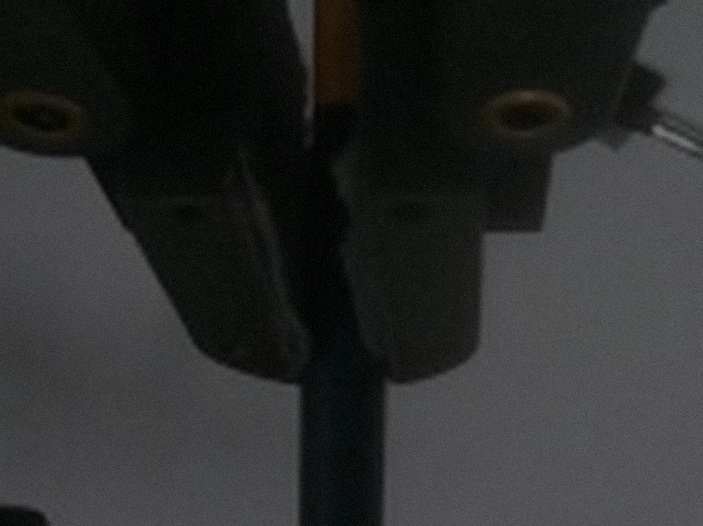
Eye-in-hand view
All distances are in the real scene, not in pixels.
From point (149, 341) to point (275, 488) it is 10 cm.
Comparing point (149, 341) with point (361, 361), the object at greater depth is point (149, 341).
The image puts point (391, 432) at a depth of 42 cm.
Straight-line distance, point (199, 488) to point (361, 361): 40 cm.
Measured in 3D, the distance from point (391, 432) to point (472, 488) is 4 cm.
